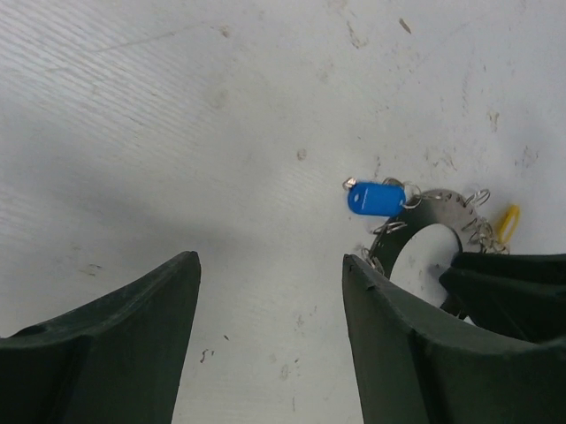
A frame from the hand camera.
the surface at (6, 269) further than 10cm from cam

yes

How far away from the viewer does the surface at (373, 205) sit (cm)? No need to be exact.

Looks like 26cm.

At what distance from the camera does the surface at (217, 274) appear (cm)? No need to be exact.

Estimated at 21cm.

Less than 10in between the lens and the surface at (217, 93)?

yes

